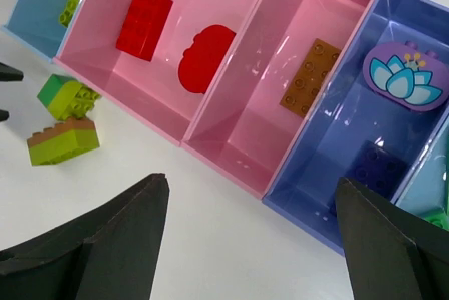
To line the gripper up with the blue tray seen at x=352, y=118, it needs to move 8 cm to the right.
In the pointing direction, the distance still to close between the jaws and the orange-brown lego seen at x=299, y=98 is 15 cm.
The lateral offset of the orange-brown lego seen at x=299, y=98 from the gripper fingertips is 4 cm to the right.
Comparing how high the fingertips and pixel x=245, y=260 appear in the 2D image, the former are higher.
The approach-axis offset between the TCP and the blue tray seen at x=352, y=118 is 14 cm.
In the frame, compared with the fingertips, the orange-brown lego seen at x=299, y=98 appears higher.
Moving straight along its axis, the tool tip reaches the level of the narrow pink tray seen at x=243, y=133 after 15 cm.
